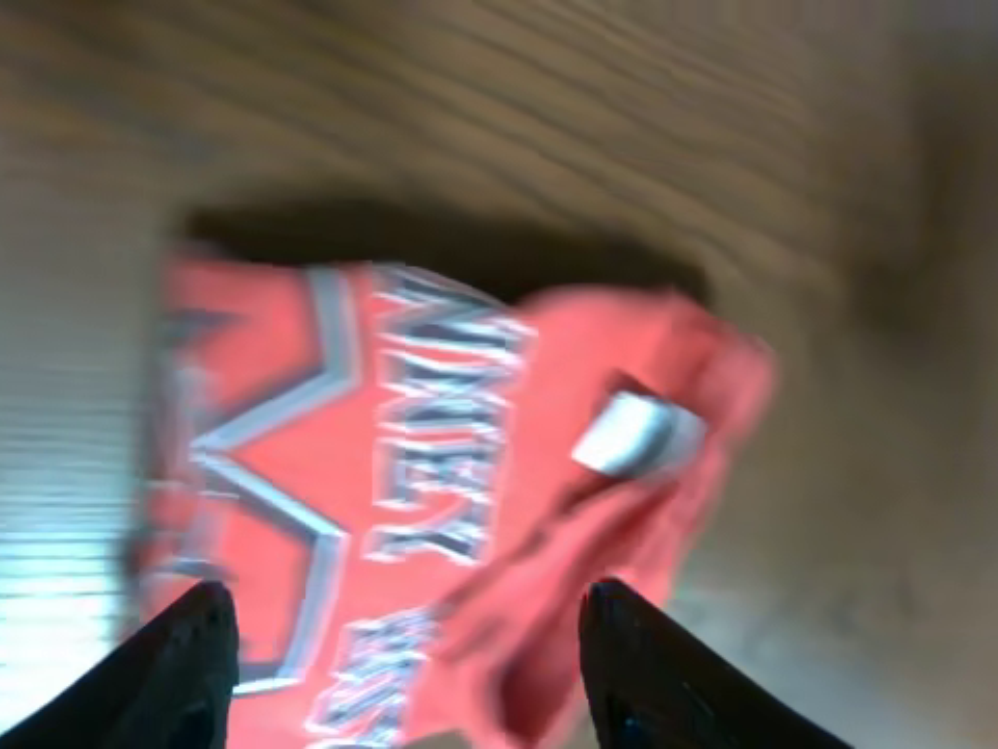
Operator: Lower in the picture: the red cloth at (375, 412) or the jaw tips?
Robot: The jaw tips
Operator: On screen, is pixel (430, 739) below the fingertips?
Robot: Yes
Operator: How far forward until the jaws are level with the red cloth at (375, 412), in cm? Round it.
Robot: 10 centimeters
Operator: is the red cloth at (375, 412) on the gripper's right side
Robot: No
